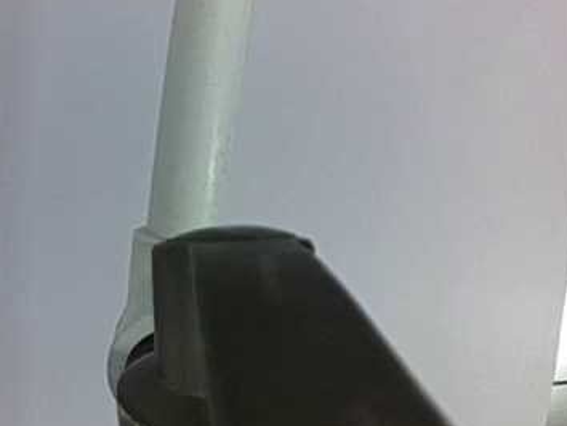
Which of the spot at pixel (410, 346) or the spot at pixel (36, 314) is the shorter distance from the camera?
A: the spot at pixel (36, 314) B: the spot at pixel (410, 346)
A
Camera distance of the spot at pixel (172, 217)?
A: 0.30 metres B: 0.18 metres
B
Which of these is closer to the viewer: the spot at pixel (487, 50) or the spot at pixel (223, 61)?
A: the spot at pixel (487, 50) B: the spot at pixel (223, 61)
B
Which one's further back, the spot at pixel (68, 300) or the spot at pixel (551, 10)?
A: the spot at pixel (68, 300) B: the spot at pixel (551, 10)
B
Measure the spot at pixel (223, 61) to the spot at pixel (36, 314), straight line.
A: 0.38 metres B: 0.18 metres C: 0.09 metres
A
